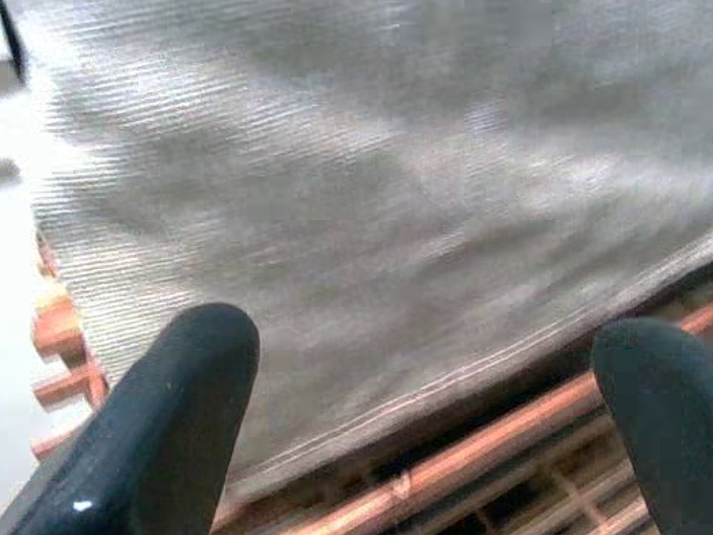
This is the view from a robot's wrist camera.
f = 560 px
**Question:** Could you estimate how far the point at 101,78 is from the camera? (in cm) Answer in a sentence.
**Answer:** Its depth is about 13.1 cm.

**Question:** Could you estimate how far the point at 250,254 is from the camera? (in cm) Answer in a sentence.
**Answer:** Its depth is about 16.5 cm.

**Question:** Could you estimate how far the point at 140,303 is from the camera? (in cm) Answer in a sentence.
**Answer:** Its depth is about 16.4 cm.

